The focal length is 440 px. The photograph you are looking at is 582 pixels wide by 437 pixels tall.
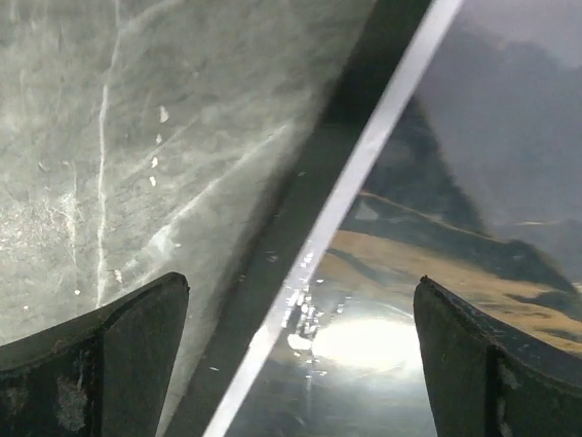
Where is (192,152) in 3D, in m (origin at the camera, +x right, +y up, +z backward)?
(-0.044, 0.030, -0.204)

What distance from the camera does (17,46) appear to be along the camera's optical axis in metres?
0.168

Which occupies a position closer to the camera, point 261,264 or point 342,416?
point 261,264

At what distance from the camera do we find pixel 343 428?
0.949 ft

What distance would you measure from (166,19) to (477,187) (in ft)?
0.577

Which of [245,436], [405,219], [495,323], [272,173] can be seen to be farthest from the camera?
[245,436]

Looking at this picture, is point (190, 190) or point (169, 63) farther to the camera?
point (190, 190)

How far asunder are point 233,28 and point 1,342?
183 mm

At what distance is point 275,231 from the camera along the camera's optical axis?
0.769 feet

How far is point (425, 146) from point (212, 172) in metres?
0.108

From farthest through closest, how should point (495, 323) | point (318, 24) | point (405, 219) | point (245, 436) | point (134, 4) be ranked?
point (245, 436), point (405, 219), point (318, 24), point (134, 4), point (495, 323)

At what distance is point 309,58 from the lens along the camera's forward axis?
200mm

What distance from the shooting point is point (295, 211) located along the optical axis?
231 millimetres

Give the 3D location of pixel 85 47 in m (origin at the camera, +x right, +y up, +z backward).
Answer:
(-0.078, 0.065, -0.174)

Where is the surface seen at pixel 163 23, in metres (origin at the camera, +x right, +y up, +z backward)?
(-0.049, 0.076, -0.178)

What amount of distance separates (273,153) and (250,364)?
0.124m

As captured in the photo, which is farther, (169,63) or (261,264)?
(261,264)

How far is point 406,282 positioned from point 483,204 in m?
0.062

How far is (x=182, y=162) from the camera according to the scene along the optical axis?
0.671 feet

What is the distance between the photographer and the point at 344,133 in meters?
0.217

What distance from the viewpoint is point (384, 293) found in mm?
257

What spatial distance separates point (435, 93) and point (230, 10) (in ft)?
0.340

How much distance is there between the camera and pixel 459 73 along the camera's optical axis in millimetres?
213
